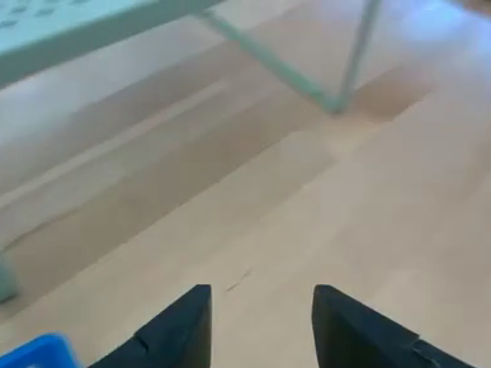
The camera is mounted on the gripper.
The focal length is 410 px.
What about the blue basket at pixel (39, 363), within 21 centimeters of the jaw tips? yes
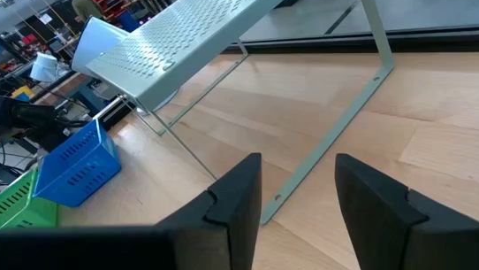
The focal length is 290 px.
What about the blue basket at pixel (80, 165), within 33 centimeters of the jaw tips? no
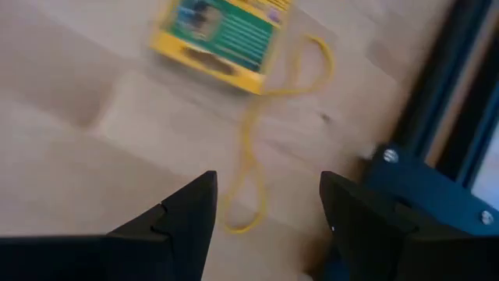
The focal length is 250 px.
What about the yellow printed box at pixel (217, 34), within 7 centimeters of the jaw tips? no
